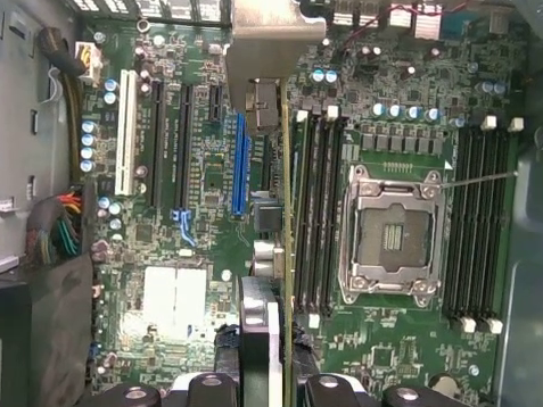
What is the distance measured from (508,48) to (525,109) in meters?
0.047

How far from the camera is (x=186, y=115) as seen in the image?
31.6 centimetres

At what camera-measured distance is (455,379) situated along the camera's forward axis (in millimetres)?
351

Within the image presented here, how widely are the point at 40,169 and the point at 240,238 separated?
0.142 m

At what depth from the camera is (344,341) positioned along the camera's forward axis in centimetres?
34.0

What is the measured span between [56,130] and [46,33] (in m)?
0.063

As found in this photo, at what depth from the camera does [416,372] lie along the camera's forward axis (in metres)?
0.348

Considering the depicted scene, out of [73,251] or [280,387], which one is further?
[73,251]

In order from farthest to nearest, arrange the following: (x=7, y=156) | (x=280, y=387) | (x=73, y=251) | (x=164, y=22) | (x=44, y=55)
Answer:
(x=164, y=22)
(x=73, y=251)
(x=44, y=55)
(x=7, y=156)
(x=280, y=387)

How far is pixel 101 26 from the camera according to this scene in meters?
0.309

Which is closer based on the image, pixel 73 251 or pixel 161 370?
pixel 73 251

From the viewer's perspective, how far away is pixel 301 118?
30.9 centimetres

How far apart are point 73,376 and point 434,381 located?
261mm

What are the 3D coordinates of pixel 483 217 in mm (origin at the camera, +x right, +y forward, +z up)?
(156, 342, -11)

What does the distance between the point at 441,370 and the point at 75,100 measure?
0.335 meters

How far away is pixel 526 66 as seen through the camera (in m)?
0.343

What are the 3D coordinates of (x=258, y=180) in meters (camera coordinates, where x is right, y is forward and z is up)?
(-0.010, 0.325, 0.017)

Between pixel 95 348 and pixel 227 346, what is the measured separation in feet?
0.736

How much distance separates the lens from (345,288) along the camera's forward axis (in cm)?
33.6

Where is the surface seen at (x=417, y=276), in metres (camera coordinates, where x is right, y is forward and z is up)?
(0.108, 0.340, -0.055)

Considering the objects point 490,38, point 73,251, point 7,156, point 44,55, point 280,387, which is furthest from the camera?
point 490,38

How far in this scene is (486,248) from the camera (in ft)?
1.137

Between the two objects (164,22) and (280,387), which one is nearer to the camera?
(280,387)
